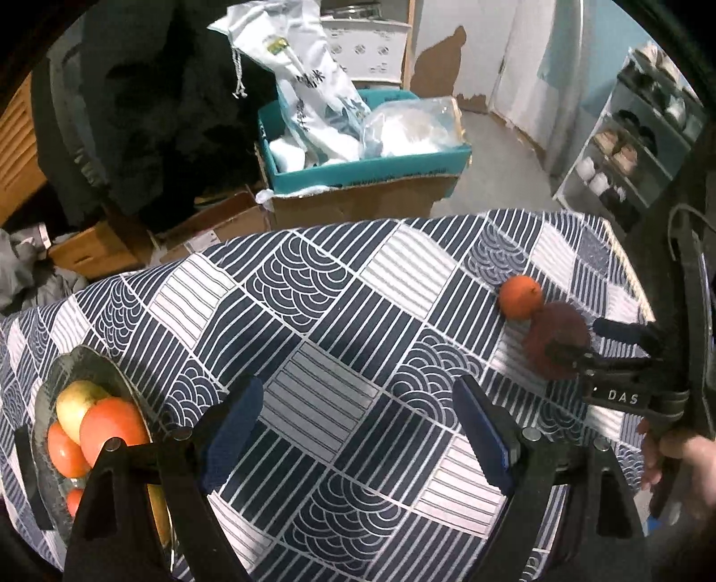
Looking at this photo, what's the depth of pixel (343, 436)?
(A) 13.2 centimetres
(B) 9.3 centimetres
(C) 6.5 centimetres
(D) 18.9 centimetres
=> D
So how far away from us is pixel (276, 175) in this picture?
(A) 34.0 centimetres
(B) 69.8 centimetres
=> A
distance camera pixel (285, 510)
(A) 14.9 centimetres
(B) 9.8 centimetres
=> A
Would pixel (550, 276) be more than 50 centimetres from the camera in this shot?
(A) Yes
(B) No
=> B
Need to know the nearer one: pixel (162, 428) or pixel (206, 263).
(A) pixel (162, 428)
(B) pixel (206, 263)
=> A
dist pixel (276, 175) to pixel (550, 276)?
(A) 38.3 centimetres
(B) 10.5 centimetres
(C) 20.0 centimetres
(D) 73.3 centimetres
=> A
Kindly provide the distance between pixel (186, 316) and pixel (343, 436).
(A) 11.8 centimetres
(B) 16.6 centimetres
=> B
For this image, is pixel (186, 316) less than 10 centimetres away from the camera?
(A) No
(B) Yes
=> A
